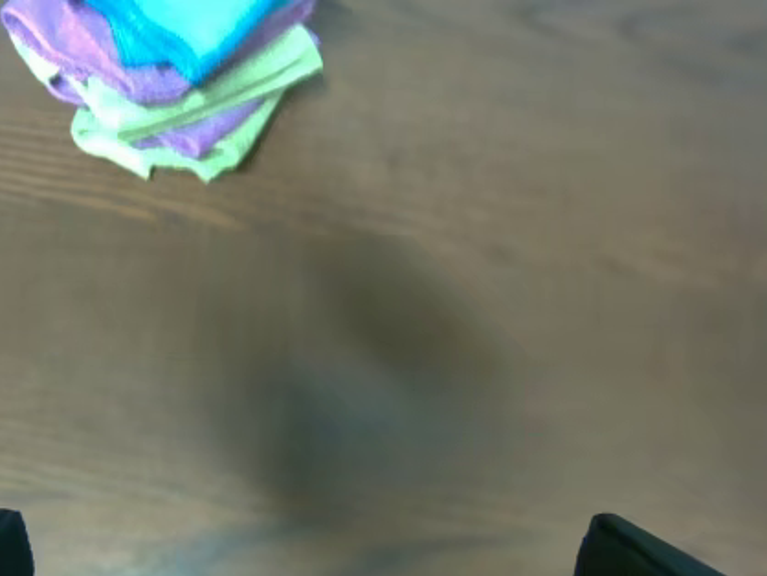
> Advance the TCP 10 cm along its approach direction: would it remain short of the blue cloth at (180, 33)? Answer in JSON.
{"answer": true}
> Alignment to the blue cloth, two components please: lateral and vertical. Report lengths in centimetres. Answer in JSON. Positive means left and up.
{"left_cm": 6.2, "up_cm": 7.5}
